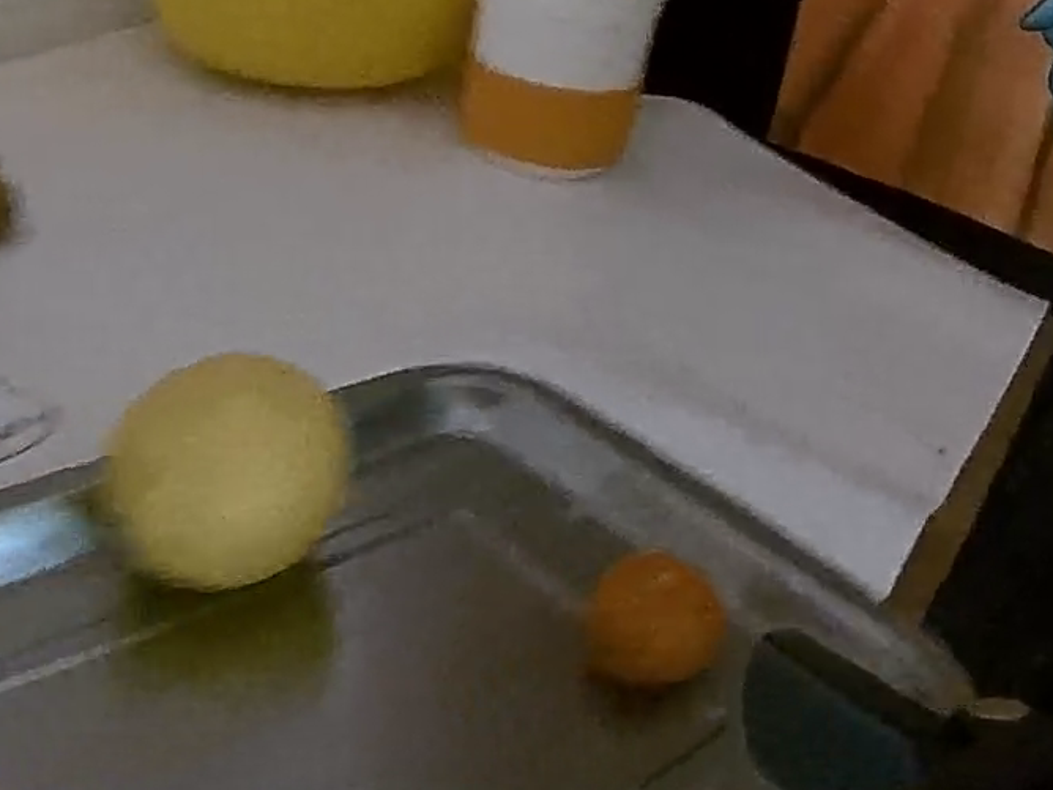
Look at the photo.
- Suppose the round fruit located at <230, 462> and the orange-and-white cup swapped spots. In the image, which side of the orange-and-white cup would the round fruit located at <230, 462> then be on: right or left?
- Right
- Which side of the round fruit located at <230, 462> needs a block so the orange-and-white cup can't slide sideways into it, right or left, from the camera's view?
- Right
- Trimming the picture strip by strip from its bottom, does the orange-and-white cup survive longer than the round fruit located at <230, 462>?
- Yes
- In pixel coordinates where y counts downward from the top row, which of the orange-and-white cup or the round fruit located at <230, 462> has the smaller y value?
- The orange-and-white cup
